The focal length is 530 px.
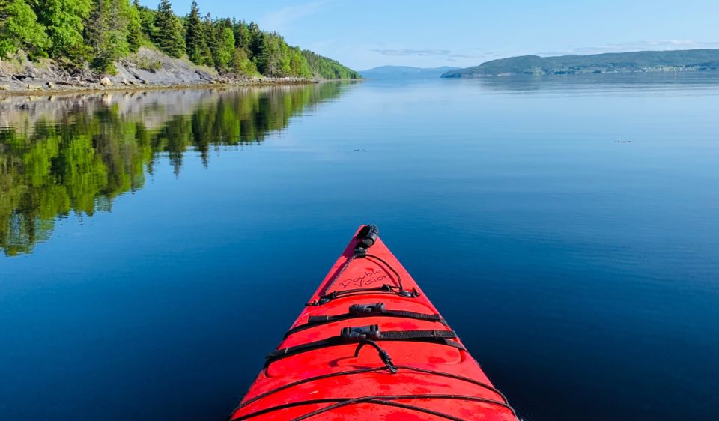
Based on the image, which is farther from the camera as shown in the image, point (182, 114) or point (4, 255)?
point (182, 114)

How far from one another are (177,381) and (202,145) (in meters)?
22.7

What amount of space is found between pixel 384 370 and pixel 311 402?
79cm

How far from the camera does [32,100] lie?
5644 cm

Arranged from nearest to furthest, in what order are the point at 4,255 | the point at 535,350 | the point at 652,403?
the point at 652,403
the point at 535,350
the point at 4,255

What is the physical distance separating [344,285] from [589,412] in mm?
3323

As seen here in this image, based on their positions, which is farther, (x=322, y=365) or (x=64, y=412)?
(x=64, y=412)

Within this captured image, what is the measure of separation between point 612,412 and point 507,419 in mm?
2527

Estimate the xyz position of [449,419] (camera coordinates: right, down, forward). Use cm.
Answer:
(70, 162, 409)

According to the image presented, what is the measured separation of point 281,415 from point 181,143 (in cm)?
2638

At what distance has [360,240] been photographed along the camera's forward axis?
876 cm

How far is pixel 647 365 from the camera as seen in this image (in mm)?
6992

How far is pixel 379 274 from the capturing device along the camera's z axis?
7.46 metres

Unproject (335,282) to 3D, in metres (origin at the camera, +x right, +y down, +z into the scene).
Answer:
(-0.33, 0.99, 7.20)

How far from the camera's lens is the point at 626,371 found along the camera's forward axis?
22.4 feet

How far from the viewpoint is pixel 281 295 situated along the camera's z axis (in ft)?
30.7

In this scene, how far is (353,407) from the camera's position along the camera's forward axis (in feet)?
13.6

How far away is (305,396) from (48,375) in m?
4.47

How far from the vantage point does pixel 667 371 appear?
681cm

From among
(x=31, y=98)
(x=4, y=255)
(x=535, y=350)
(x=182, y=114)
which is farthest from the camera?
(x=31, y=98)

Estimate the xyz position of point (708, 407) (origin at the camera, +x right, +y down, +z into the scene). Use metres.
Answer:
(4.03, 2.28, 6.08)

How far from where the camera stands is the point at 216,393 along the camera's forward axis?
652cm
